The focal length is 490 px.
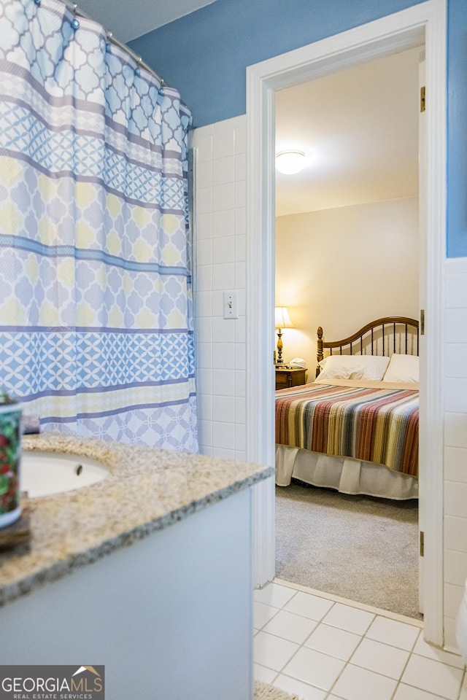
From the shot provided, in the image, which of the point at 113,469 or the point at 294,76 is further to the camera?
the point at 294,76

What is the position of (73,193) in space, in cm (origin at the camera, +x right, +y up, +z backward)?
(-53, 51, -160)

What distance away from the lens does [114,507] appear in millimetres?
587

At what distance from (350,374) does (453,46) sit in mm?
3519

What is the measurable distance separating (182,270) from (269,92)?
84 cm

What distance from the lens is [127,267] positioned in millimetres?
1885

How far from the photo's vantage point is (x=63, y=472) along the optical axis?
2.95 feet

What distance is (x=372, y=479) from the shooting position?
317 centimetres

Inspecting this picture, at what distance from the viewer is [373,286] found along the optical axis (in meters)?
5.28

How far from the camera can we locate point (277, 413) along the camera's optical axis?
3.49 meters

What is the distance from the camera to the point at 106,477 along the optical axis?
0.71m

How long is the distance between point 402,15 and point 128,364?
1.60 metres

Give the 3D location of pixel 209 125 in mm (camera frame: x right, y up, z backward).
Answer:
(-106, 1011, -2193)

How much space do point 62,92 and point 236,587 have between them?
1.58 meters

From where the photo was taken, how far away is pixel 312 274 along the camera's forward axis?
5.67 metres

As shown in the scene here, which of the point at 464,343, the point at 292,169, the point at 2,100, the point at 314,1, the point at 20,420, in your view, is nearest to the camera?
the point at 20,420

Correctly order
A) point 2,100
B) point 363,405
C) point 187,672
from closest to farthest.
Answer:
point 187,672 → point 2,100 → point 363,405

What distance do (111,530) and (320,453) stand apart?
295 centimetres

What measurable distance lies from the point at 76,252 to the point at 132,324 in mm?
376

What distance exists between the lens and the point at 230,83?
2141 millimetres

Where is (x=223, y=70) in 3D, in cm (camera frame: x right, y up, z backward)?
(-4, 124, -216)

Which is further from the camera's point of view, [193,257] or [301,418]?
[301,418]
